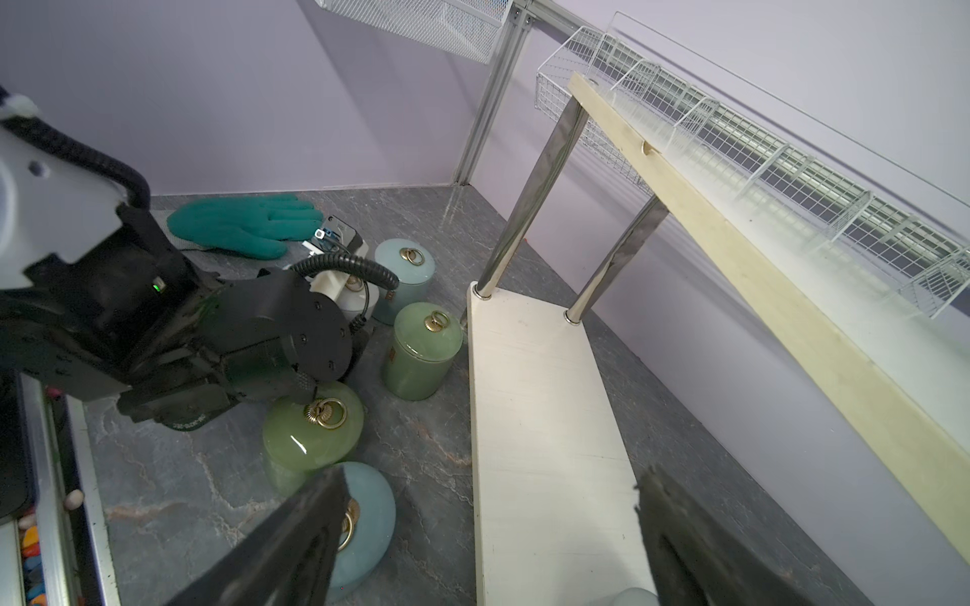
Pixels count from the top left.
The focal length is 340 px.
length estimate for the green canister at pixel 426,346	11.0 centimeters.
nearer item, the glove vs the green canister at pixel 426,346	The green canister.
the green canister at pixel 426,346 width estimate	6.7 centimeters.
